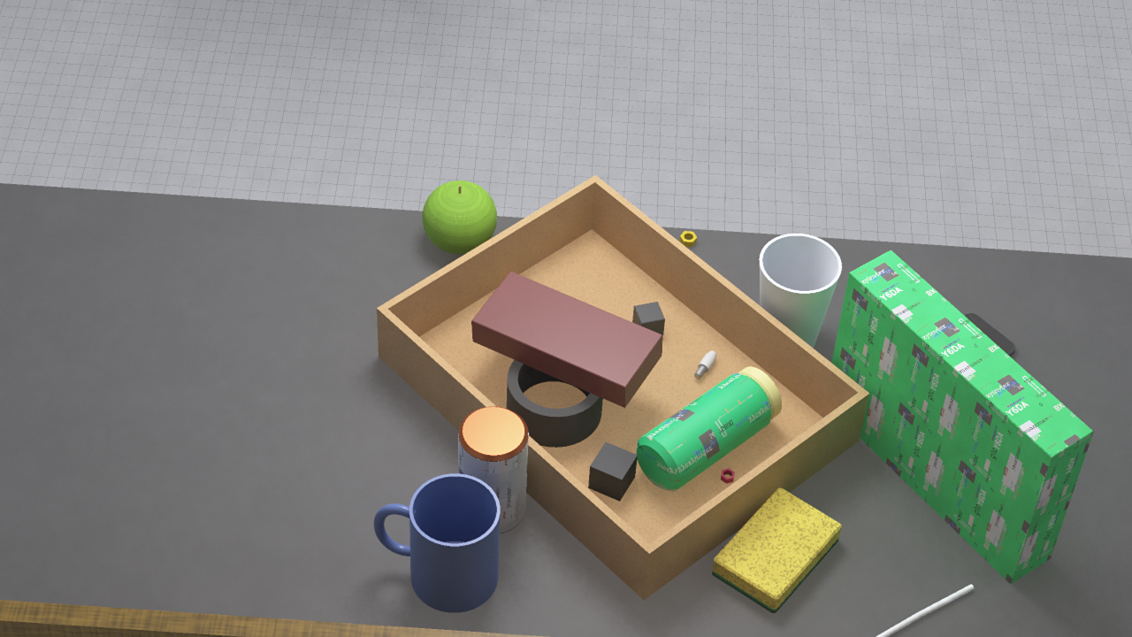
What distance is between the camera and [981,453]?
2.09m

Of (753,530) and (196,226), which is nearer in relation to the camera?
(753,530)

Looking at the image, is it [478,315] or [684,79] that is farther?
[684,79]

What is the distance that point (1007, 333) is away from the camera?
2363 mm

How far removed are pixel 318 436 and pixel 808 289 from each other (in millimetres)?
531

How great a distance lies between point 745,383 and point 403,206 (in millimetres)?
1303

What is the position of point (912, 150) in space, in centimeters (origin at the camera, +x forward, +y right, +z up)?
(355.3, 55.1, 26.7)

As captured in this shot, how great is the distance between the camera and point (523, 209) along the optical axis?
3.43 meters

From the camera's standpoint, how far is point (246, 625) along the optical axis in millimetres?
1824

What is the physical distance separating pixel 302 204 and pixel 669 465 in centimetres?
55.6

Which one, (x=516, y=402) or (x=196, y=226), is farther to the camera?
(x=196, y=226)

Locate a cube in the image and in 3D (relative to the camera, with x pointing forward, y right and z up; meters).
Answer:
(612,471), at (2.170, 0.045, -0.149)

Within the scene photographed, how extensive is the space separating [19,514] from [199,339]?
274mm

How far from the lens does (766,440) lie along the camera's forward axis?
7.379 ft

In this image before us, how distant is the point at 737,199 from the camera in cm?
346.3

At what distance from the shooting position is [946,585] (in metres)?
2.14

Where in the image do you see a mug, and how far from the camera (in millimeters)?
(449, 521), 2124 millimeters

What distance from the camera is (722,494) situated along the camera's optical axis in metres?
2.11

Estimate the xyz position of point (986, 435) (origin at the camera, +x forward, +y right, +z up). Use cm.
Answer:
(206.9, 39.0, -10.9)
